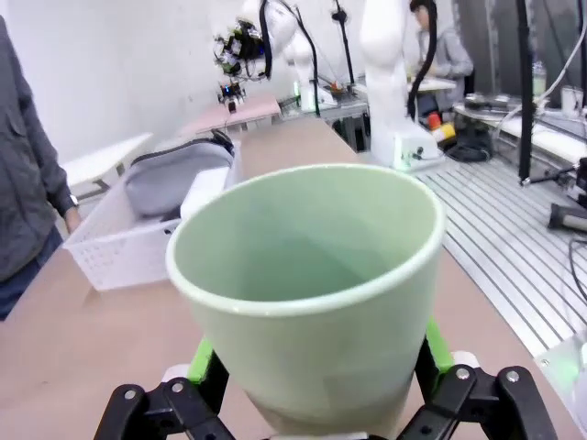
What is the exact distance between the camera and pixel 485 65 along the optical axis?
8.546 ft

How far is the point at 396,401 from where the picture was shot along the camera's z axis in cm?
11.0

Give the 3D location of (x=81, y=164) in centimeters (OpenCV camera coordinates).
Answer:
(-93.3, -26.6, 124.1)

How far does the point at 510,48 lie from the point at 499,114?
88.96 inches

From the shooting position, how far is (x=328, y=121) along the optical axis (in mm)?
1803

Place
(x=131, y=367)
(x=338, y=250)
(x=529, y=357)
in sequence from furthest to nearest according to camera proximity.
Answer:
(x=131, y=367)
(x=529, y=357)
(x=338, y=250)

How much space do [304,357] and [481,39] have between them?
355.5 centimetres

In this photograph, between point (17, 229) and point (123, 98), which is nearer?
point (17, 229)

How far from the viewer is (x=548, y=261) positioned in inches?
17.72

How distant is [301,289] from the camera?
0.159 meters

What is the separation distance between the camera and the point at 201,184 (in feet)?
1.350

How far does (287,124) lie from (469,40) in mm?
2946

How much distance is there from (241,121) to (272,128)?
883 mm

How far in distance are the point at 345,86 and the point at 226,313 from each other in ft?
7.752

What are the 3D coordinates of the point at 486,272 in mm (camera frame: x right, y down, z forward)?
(314, 77, 475)

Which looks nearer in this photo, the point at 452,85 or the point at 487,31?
the point at 452,85

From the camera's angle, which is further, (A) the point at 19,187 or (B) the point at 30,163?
(B) the point at 30,163

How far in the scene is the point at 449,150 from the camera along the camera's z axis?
873 millimetres

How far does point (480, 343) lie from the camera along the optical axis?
0.220m

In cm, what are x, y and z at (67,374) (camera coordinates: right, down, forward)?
(-22.3, 14.7, 25.0)

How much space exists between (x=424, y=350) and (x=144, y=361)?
0.813 ft

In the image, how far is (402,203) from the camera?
118 millimetres

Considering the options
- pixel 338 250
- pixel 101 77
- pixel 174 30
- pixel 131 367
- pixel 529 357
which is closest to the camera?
pixel 338 250
